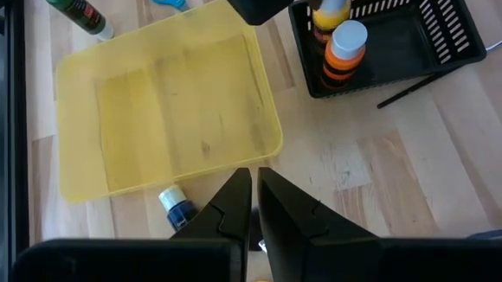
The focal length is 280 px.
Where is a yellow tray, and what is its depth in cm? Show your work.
Location: (169, 116)
Opposite edges: (58, 128), (265, 73)
Span in pixels = √((265 - 58)² + (128 - 73)²) = 214 px
True span ≈ 26.3 cm
Distance = focal length × true span / span in pixels = 280 × 26.3 / 214 = 34.4 cm
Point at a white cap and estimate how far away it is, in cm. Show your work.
Location: (350, 35)
Opposite edges: (334, 31), (362, 48)
Span in pixels = √((362 - 334)² + (48 - 31)²) = 33 px
True span ≈ 2.7 cm
Distance = focal length × true span / span in pixels = 280 × 2.7 / 33 = 22.9 cm
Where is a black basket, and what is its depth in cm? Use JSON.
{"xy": [425, 42], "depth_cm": 30.7}
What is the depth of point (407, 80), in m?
0.304
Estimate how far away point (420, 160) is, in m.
0.287
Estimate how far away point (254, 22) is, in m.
0.170
